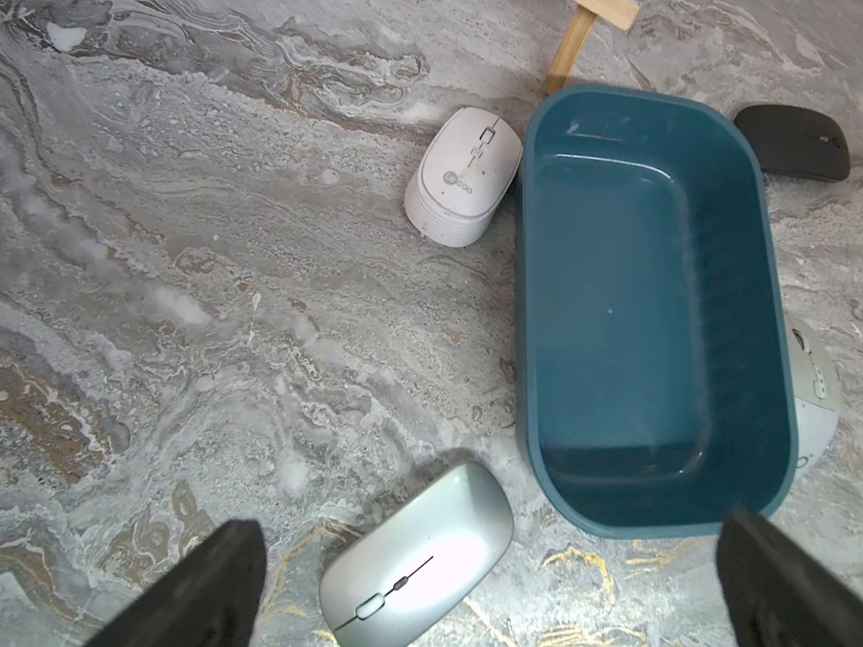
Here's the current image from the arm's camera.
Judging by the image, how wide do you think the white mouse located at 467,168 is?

about 2.1 inches

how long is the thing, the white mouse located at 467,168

about 3.7 inches

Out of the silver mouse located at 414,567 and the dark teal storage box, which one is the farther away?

the dark teal storage box

